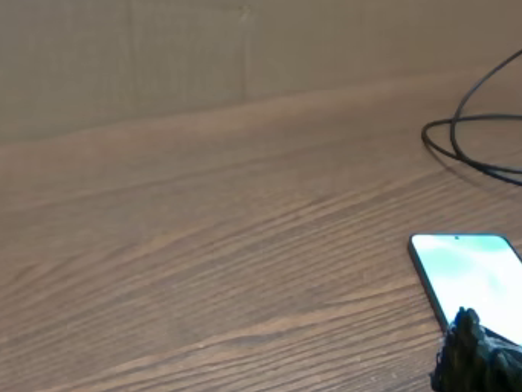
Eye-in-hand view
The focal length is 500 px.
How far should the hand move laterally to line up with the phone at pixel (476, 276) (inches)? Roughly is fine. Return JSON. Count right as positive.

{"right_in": 7}

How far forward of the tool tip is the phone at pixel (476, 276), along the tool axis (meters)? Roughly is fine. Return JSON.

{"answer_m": 0.21}

